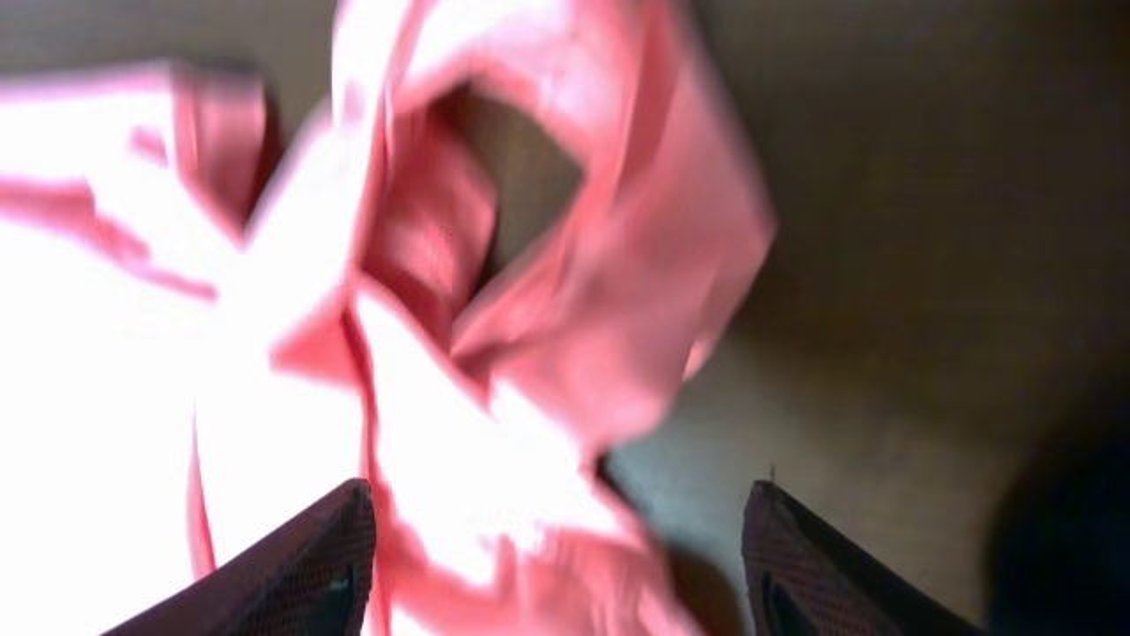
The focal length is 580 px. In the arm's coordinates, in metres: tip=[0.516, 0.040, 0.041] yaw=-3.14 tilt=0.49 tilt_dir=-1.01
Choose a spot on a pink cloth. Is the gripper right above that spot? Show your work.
Pink cloth: pixel (288, 361)
Going straight down, the gripper lands at: (613, 453)
Error right in the picture ~ -0.091 m
Error up in the picture ~ 0.020 m
Picture right, in the arm's axes = (cos(yaw), sin(yaw)) = (cos(-3.14), sin(-3.14)) = (-1.000, -0.002)
Picture up, in the arm's axes = (-sin(yaw), cos(yaw)) = (0.002, -1.000)
Move = error right * picture right + error up * picture up = -0.091 * (-1.000, -0.002) + 0.020 * (0.002, -1.000) = (0.091, -0.020) m
Target = tip + move = (0.516, 0.040) + (0.091, -0.020) = (0.607, 0.020) m
Distance to move = sqrt(0.091**2 + (-0.020)**2) = 0.093 m
Lined up (within 0.02 m)? 0.093 >= 0.02, so no
